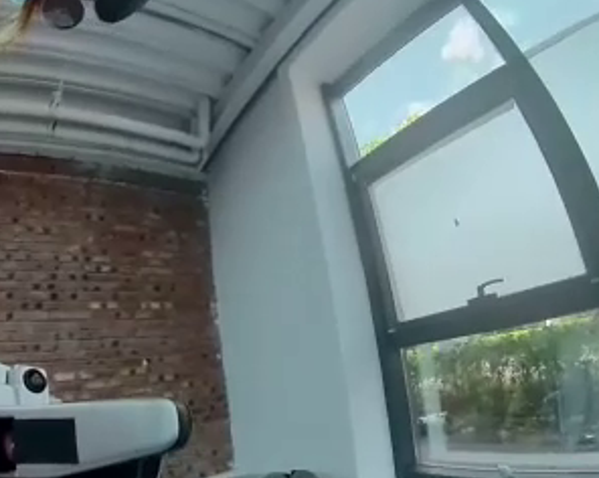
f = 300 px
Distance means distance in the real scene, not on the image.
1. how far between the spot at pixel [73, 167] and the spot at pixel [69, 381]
Best guess: 140.9cm.
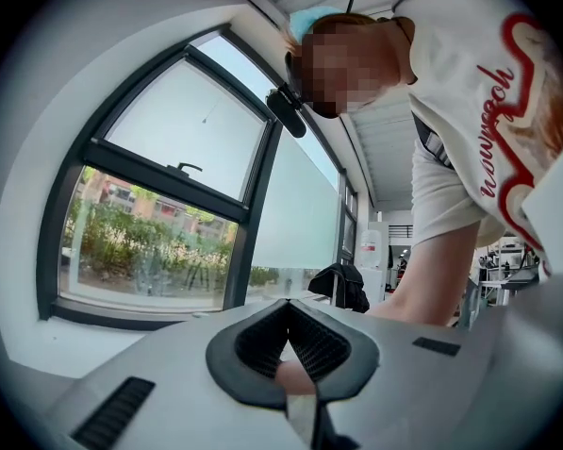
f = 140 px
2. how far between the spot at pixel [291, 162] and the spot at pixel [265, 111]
Best guess: 51.3cm.
